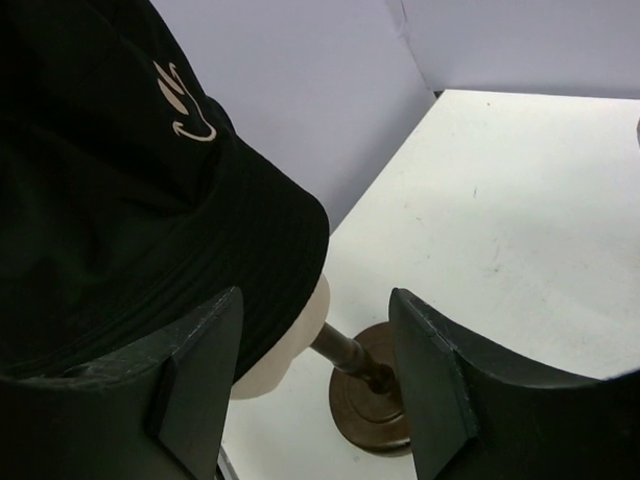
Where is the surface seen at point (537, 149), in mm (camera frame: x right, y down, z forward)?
(297, -123, 560)

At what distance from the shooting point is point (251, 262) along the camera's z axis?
0.627 ft

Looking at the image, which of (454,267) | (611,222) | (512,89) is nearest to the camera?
(611,222)

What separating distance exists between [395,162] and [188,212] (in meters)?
0.58

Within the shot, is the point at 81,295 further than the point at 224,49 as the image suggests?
No

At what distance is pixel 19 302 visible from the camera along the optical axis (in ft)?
0.53

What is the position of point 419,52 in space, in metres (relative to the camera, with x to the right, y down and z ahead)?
(0.174, -0.329, 0.719)

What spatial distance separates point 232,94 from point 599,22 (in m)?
0.46

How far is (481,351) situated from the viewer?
0.279ft

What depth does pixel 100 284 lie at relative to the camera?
16.8cm

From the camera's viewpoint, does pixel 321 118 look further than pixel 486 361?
Yes

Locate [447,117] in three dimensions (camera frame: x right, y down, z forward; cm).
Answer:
(22.0, -21.2, 70.8)

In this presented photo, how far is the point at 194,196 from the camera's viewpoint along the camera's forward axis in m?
0.19

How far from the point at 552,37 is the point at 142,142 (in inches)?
21.89

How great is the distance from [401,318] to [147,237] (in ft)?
0.38

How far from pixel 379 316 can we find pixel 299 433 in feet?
0.61

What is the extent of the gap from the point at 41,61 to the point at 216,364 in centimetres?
13.7

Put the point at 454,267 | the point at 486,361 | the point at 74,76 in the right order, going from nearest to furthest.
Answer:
the point at 486,361 < the point at 74,76 < the point at 454,267

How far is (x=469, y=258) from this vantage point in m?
0.53

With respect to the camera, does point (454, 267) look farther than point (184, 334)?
Yes

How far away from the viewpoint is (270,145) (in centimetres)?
64.5

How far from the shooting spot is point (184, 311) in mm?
175

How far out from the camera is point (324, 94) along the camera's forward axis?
26.25 inches
